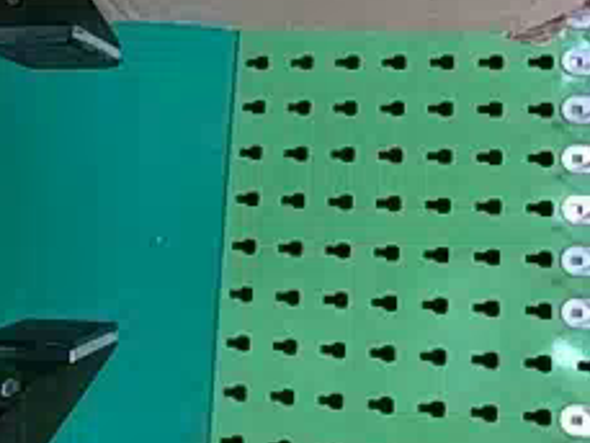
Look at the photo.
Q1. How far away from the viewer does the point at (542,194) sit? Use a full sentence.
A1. The z-distance from the camera to the point at (542,194) is 546 mm.

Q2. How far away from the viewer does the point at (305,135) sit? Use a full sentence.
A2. The z-distance from the camera to the point at (305,135) is 617 mm.

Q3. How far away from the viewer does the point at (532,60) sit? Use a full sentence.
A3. The z-distance from the camera to the point at (532,60) is 565 mm.

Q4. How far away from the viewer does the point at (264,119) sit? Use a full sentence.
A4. The z-distance from the camera to the point at (264,119) is 632 mm.

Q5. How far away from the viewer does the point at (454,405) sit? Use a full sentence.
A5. The z-distance from the camera to the point at (454,405) is 549 mm.

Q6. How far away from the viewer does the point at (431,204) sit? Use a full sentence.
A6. The z-distance from the camera to the point at (431,204) is 581 mm.

